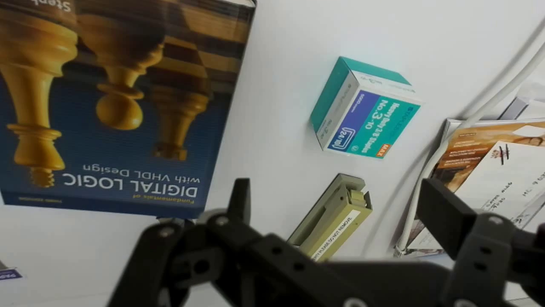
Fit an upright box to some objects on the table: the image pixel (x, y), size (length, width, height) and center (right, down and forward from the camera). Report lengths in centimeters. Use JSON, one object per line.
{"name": "teal staple box", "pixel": [362, 108], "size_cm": [7.1, 7.0, 6.1], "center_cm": [8.5, -4.7, 30.4]}

